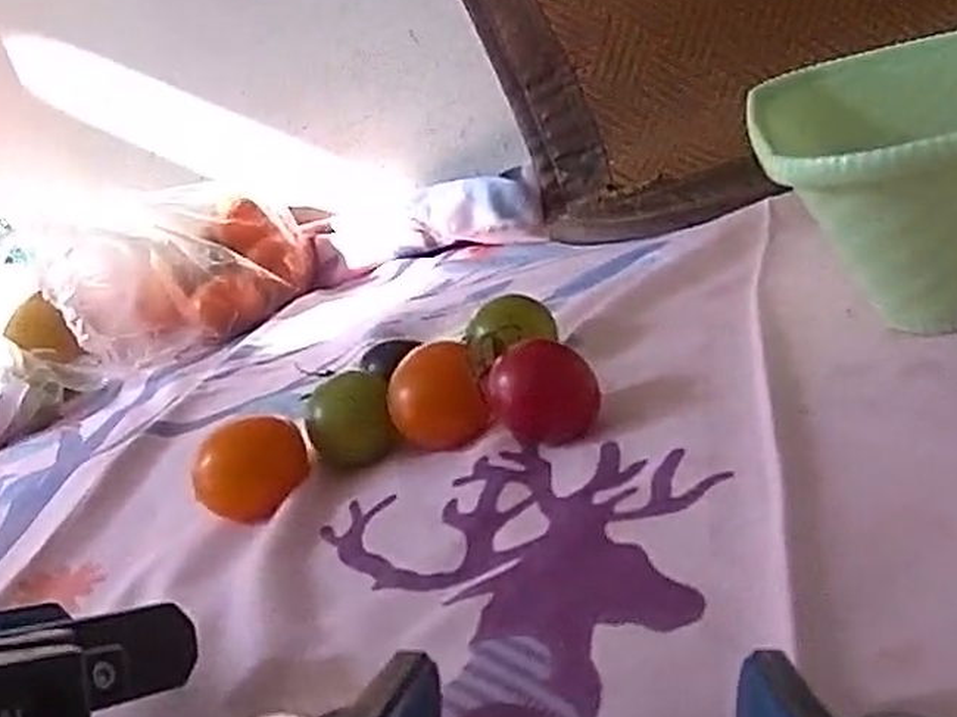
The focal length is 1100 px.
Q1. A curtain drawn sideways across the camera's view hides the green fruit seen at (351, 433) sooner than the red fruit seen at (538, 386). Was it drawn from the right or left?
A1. left

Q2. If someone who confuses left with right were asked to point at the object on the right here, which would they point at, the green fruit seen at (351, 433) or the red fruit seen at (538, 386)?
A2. the green fruit

